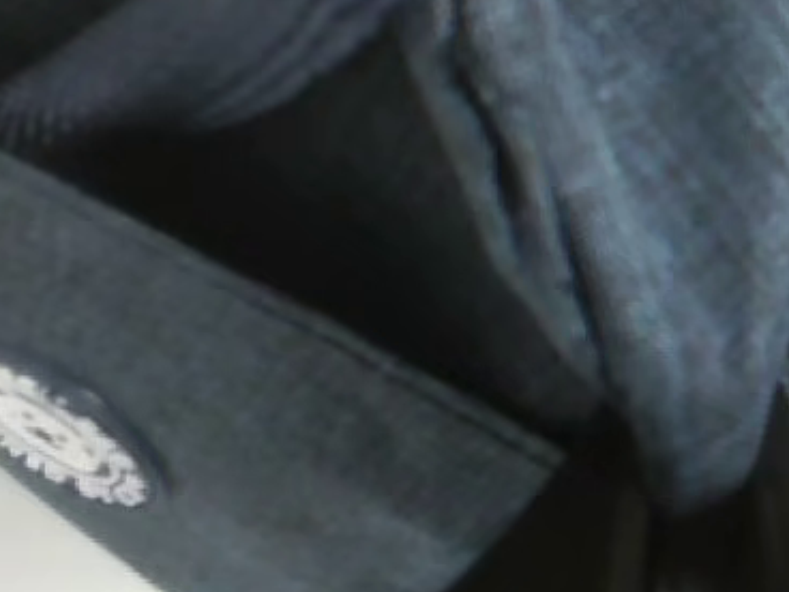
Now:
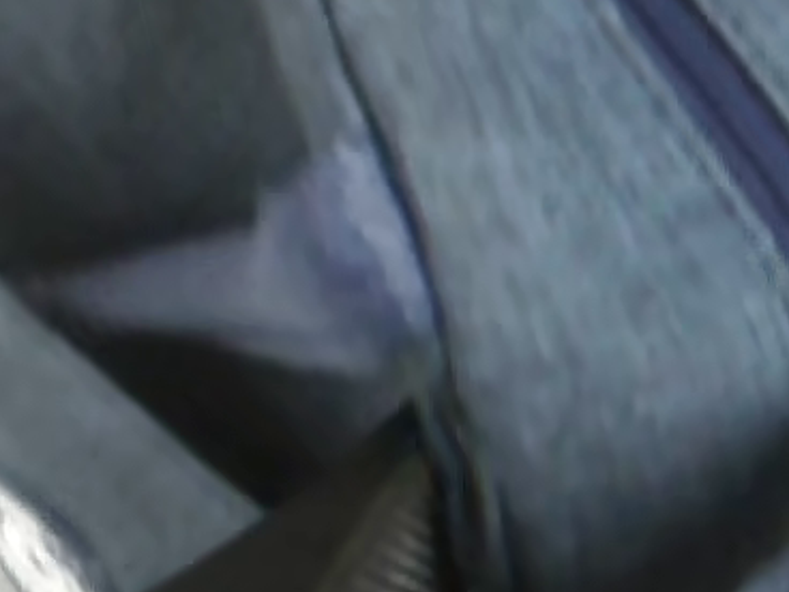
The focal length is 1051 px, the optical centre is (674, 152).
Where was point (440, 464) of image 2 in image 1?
on the gripper
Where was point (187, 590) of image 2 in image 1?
on the gripper
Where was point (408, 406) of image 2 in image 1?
on the gripper
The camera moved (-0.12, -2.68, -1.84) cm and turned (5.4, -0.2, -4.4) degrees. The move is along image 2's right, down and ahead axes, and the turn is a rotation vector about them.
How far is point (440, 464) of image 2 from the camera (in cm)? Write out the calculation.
Match in image 1: it moves with the camera, so can't triangulate
Depth ≈ 9.7 cm
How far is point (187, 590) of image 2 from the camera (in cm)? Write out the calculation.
Match in image 1: it moves with the camera, so can't triangulate
Depth ≈ 7.3 cm
